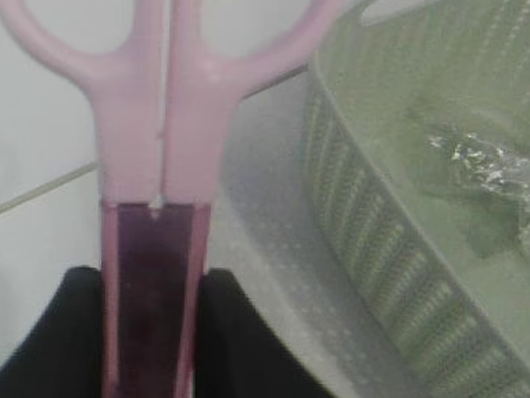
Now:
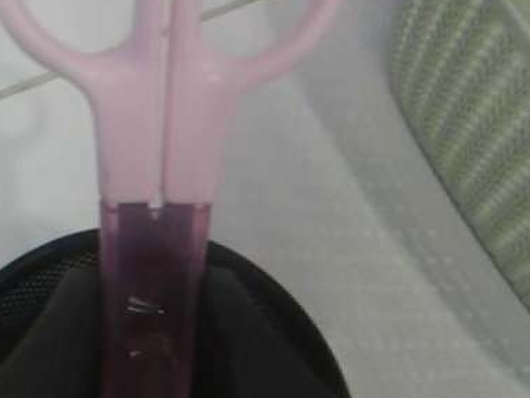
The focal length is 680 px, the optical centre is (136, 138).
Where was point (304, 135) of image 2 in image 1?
[233, 246]
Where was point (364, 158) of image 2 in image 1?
[285, 265]
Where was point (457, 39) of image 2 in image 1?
[337, 174]
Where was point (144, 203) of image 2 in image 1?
moved
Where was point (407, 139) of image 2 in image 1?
[322, 245]
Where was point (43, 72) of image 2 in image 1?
[4, 201]
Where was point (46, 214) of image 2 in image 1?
[7, 333]
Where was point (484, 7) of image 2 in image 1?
[350, 154]
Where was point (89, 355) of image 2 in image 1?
on the gripper
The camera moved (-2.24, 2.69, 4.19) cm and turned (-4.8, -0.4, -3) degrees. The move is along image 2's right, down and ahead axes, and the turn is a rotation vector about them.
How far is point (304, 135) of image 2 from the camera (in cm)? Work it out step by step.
Match in image 1: (233, 246)
Lens distortion: small
Without the rotation = (233, 246) rotated by (4.8, 0.4, 3) degrees = (233, 193)
Disparity in x = 233 - 304 = -71 px
Pixels from centre = 233 - 136 = 97 px
Depth = (focal length * move right - pixels from centre * move ahead) / disparity = (680 * (-2.24) - 97 * 4.19) / (-71) = (-1523.2 - 406.43) / (-71) = -1929.63 / (-71) = 27.2 cm
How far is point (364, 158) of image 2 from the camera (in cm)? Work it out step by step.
Match in image 1: (285, 265)
Lens distortion: small
Without the rotation = (285, 265) rotated by (4.8, 0.4, 3) degrees = (283, 215)
Disparity in x = 283 - 364 = -81 px
Pixels from centre = 283 - 136 = 147 px
Depth = (focal length * move right - pixels from centre * move ahead) / disparity = (680 * (-2.24) - 147 * 4.19) / (-81) = (-1523.2 - 615.93) / (-81) = -2139.13 / (-81) = 26.4 cm
